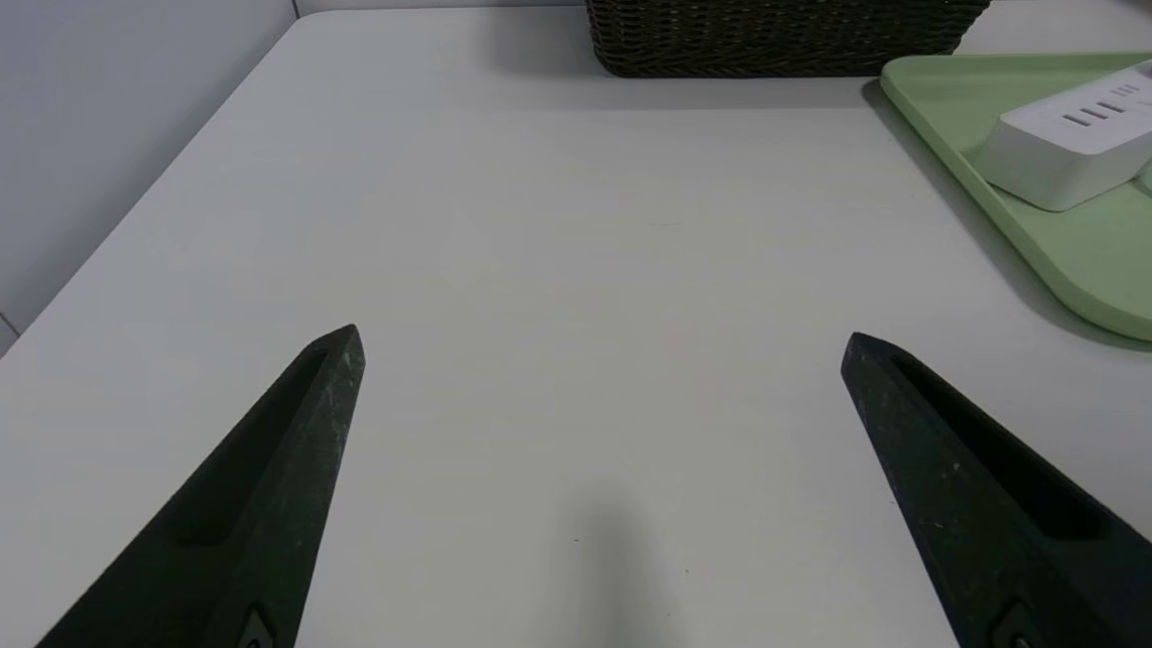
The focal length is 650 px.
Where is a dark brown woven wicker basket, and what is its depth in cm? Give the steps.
Position in the image: (727, 38)
Opposite edges: (593, 38), (960, 38)
Size in pixels = 960 - 593 = 367 px
Physical size ≈ 23.3 cm
Depth = focal length × physical size / size in pixels = 650 × 23.3 / 367 = 41.3 cm
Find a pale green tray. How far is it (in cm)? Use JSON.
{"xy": [1112, 250], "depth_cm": 28.3}
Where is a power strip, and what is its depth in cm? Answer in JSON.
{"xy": [1084, 139], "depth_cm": 29.1}
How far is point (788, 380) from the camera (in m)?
0.236
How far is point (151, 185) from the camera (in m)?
0.375
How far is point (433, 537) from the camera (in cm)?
19.5
